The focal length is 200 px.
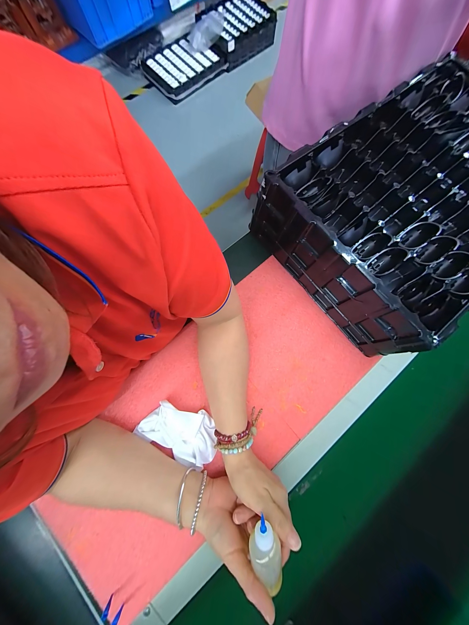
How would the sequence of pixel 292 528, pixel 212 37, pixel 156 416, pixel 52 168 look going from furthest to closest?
pixel 212 37
pixel 156 416
pixel 292 528
pixel 52 168

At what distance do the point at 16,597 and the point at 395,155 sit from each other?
88.2 centimetres

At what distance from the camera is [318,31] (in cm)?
35.1

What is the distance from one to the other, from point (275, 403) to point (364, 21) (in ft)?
2.049

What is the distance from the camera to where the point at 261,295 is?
38.3 cm

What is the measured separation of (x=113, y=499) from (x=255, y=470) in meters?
0.185

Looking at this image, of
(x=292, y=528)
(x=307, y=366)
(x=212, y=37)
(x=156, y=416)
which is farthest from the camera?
(x=212, y=37)

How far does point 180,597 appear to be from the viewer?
0.296 metres

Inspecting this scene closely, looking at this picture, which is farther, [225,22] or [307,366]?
[225,22]

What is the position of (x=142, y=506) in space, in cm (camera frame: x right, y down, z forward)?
(-12.0, 25.1, 26.3)

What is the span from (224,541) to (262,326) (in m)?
0.285

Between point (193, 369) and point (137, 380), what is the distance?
0.095 metres

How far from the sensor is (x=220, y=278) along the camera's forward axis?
231 mm

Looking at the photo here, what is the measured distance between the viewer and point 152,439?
0.314m

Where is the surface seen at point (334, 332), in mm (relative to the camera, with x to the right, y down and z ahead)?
(182, 37, 368)

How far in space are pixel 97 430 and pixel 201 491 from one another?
6.75 inches

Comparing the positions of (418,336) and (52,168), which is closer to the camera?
(52,168)

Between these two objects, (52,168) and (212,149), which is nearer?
(52,168)

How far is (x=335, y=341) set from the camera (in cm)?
36.6

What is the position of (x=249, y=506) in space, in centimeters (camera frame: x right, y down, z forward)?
(1.8, 23.6, 24.8)

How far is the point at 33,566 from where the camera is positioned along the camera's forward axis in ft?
0.950

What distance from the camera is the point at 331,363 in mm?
358

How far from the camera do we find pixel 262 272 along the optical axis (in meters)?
0.393
